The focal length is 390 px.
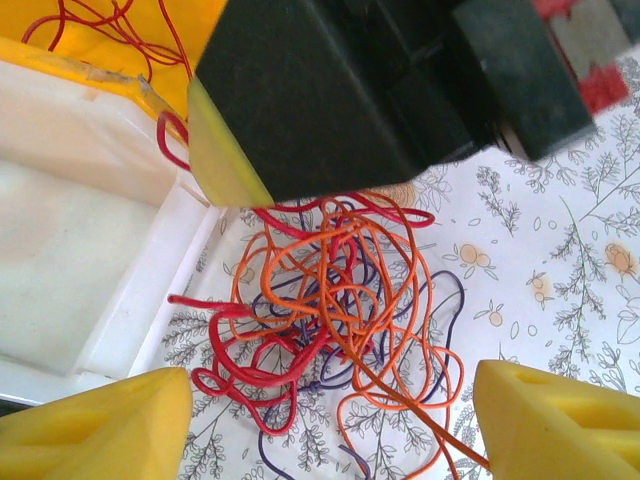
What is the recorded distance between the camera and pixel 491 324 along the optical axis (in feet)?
0.743

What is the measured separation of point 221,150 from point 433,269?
0.176m

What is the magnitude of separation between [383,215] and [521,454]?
179 mm

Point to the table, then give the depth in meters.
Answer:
(570, 250), 0.255 meters

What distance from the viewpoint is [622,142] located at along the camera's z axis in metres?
0.305

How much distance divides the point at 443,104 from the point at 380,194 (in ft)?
0.609

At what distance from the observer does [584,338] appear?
0.753 feet

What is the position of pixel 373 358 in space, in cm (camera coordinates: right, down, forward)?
(2.7, 6.4, 21.0)

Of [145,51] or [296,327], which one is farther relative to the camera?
[145,51]

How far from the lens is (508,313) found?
0.757ft

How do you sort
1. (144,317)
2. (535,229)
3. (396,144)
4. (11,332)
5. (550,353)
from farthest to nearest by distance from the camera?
(535,229)
(550,353)
(11,332)
(144,317)
(396,144)

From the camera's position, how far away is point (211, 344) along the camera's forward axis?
0.605 ft

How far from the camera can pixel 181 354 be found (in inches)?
7.83

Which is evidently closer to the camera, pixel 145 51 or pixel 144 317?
pixel 144 317

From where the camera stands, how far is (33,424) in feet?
0.218

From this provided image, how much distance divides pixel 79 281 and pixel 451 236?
218 mm

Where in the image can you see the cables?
(330, 300)

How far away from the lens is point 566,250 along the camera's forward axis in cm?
25.5

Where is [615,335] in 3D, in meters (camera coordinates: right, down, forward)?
(0.176, 0.057, 0.233)
